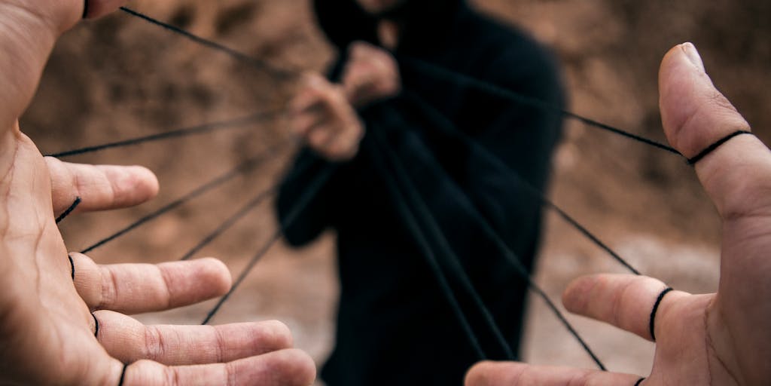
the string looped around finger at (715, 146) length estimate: 0.02 m
